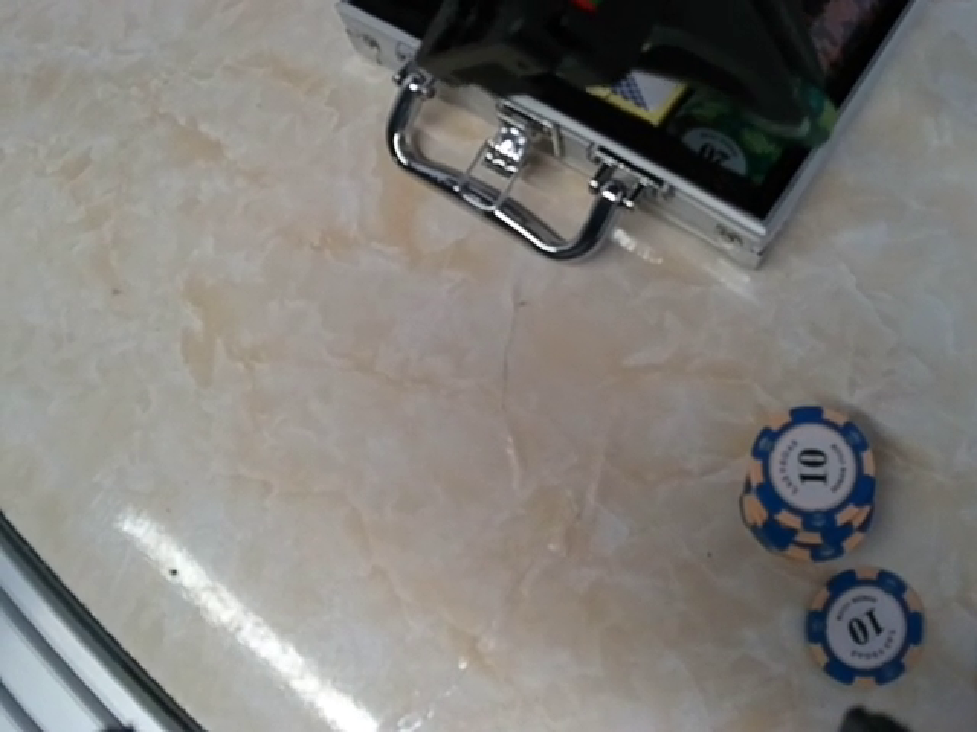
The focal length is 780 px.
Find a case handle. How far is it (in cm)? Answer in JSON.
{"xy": [615, 194], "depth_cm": 27.1}
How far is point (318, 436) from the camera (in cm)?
29.1
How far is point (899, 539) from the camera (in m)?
0.245
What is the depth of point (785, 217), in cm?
25.8
